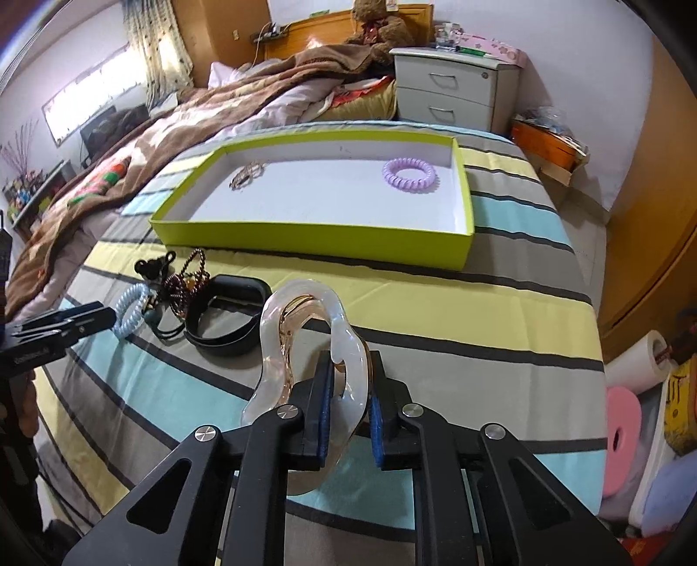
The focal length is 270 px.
the spot at pixel (221, 305) distance from lens: 175 mm
depth to the spot at pixel (458, 429): 69 mm
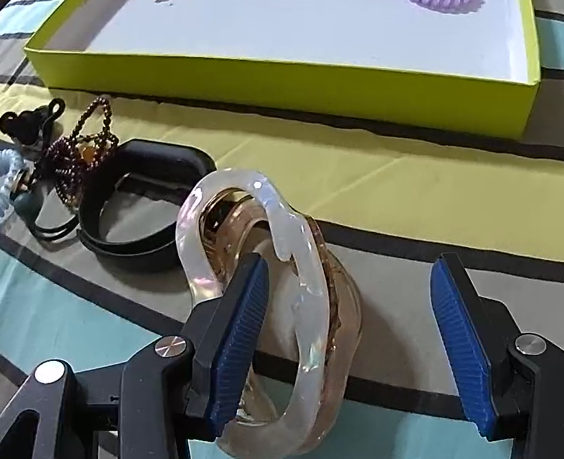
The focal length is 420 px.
the spot at pixel (340, 115) distance from lens: 173 mm
depth to the spot at pixel (22, 326): 164 mm
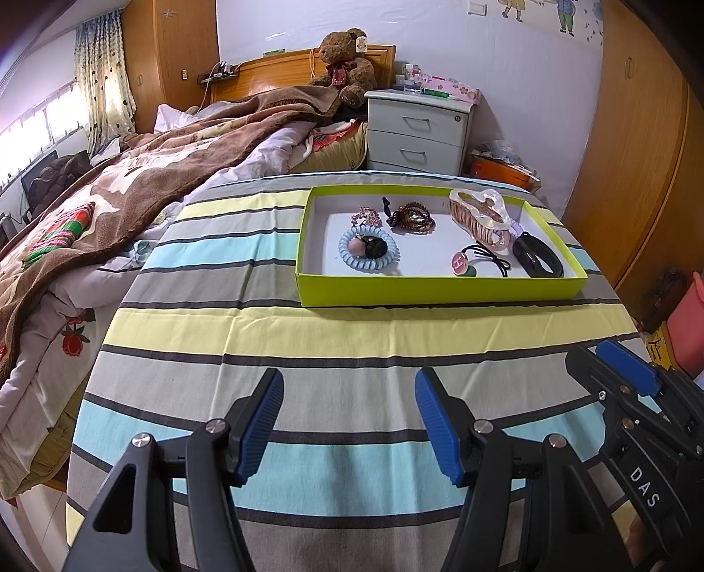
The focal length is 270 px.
the spot at pixel (553, 169) distance from lens: 974 mm
depth to the spot at pixel (467, 329): 195 mm
